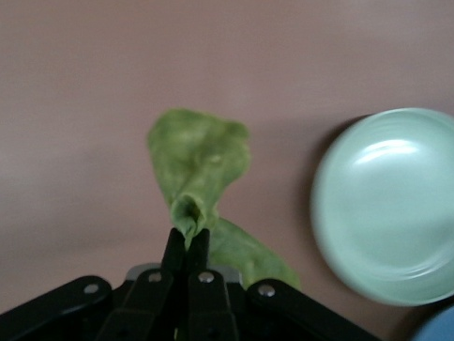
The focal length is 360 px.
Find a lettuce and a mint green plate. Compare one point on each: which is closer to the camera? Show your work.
Lettuce: at (201, 165), depth ≈ 15.6 cm
Mint green plate: at (408, 205), depth ≈ 37.3 cm
Compare the depths: 15.6 < 37.3
Closer: lettuce
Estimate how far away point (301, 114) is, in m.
0.385
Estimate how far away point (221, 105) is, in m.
0.379
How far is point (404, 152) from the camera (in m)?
0.378
